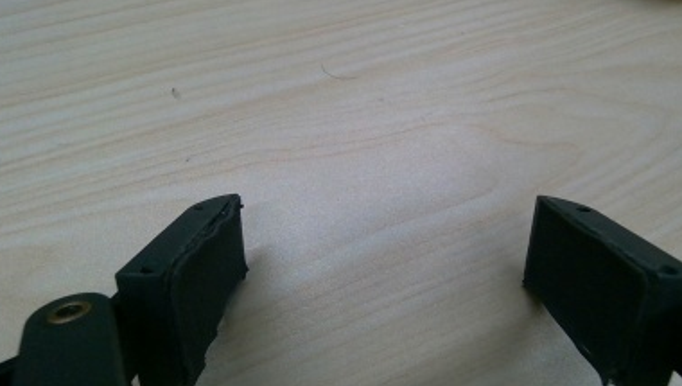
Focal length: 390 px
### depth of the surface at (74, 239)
Approximately 11.0 centimetres.

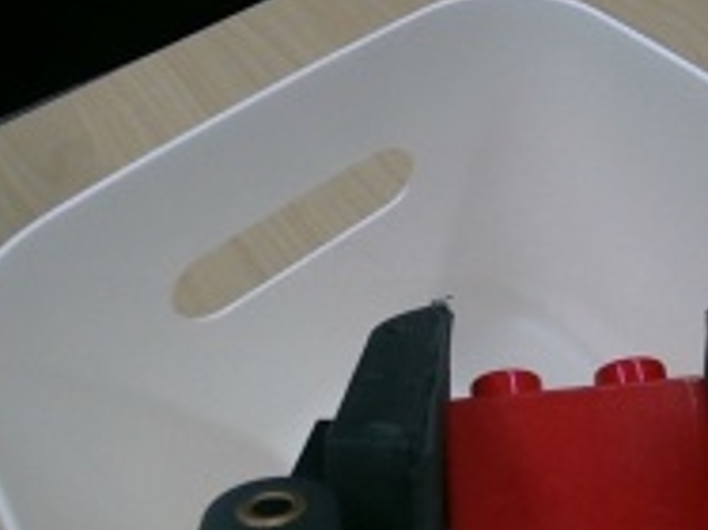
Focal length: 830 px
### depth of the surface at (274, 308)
Approximately 26.5 centimetres.

